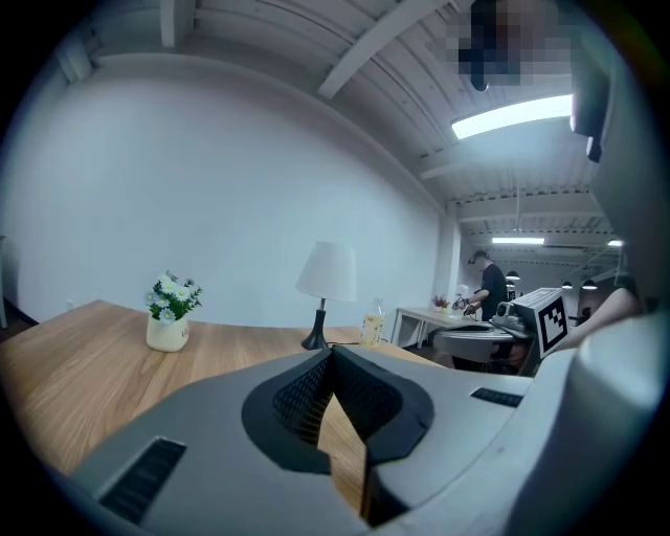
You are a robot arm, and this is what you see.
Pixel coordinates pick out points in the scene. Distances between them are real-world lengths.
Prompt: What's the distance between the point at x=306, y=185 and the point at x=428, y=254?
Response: The distance is about 2.020 meters.

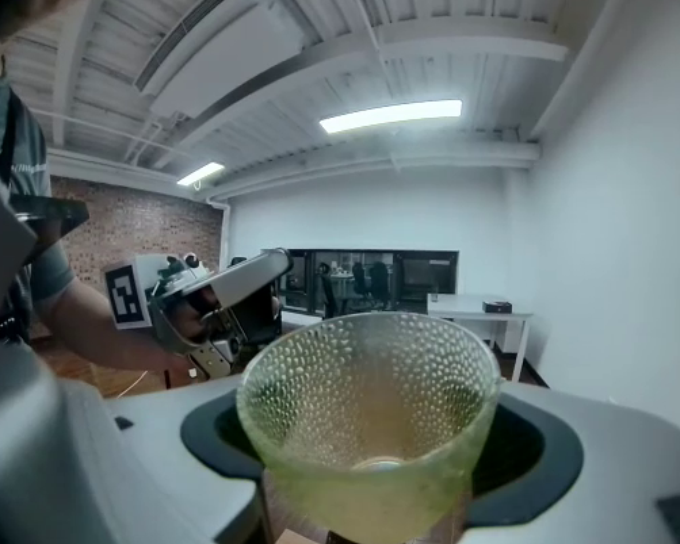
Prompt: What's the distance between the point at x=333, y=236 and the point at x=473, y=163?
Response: The distance is about 2.131 meters.

